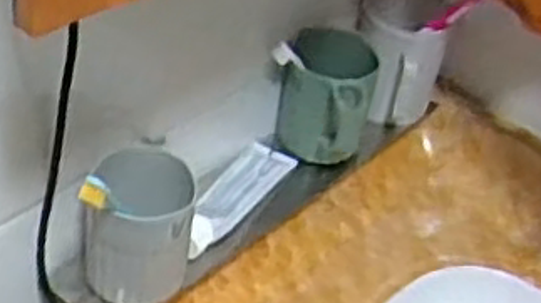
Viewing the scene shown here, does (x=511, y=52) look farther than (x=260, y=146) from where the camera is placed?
Yes

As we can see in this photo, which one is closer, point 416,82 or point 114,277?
point 114,277

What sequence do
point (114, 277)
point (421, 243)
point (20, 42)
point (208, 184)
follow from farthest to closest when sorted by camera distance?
point (421, 243)
point (208, 184)
point (114, 277)
point (20, 42)

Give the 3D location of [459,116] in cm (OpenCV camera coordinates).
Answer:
(20.3, -3.8, 111.7)

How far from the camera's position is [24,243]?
806 millimetres

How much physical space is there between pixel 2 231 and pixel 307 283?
12.44 inches

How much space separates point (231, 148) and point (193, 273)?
154mm

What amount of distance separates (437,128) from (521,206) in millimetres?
126

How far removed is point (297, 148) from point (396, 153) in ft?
0.571

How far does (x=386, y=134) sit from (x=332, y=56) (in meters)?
0.159

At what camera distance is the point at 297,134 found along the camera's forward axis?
3.232 feet

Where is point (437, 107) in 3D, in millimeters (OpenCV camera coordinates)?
(182, -47, 1128)

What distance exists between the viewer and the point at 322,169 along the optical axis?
102.1 cm

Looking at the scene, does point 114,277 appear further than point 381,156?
No

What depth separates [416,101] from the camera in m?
1.078

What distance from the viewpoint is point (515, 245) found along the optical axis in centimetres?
106.5

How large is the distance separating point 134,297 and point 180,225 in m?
0.075

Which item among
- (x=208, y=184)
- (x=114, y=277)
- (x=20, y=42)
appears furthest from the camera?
(x=208, y=184)

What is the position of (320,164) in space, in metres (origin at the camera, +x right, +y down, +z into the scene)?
(0.049, 0.013, 1.007)

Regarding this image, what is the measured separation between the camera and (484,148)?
110.4cm

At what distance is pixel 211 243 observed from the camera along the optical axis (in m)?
0.888

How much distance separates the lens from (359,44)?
3.241 ft

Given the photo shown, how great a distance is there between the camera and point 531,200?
1122 millimetres
